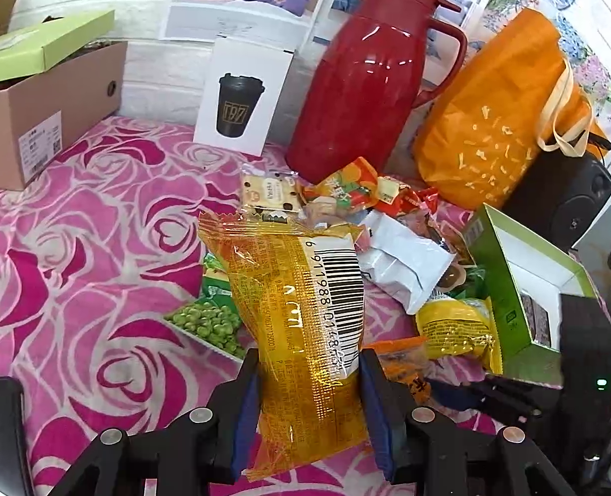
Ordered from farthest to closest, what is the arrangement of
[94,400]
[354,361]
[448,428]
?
[94,400]
[354,361]
[448,428]

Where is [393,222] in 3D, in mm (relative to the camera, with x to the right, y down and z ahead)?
(85, -26, 293)

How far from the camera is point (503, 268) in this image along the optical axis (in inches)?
11.20

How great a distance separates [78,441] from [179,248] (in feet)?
0.563

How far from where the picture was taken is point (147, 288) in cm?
21.2

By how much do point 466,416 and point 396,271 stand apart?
14.8 centimetres

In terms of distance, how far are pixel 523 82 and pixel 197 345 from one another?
19.39 inches

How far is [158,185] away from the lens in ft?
0.944

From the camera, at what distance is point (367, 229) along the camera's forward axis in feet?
0.958

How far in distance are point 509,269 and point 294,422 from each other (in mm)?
289

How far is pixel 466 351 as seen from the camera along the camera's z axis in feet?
0.758

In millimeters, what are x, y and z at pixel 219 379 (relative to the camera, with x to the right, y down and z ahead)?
(-57, 86, 185)

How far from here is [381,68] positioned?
30.6 cm

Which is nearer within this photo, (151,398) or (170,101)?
(151,398)

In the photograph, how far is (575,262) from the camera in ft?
1.257

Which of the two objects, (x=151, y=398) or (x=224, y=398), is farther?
(x=151, y=398)

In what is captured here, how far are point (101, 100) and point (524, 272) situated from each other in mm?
710

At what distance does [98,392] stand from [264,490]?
0.120 m

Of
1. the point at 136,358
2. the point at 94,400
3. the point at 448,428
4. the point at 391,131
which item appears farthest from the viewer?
the point at 391,131

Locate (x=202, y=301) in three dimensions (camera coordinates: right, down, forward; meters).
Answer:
(-0.069, 0.035, 0.195)

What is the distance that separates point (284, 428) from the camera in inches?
3.64

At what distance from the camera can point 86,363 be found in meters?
0.157

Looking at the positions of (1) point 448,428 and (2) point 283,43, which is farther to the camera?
(2) point 283,43
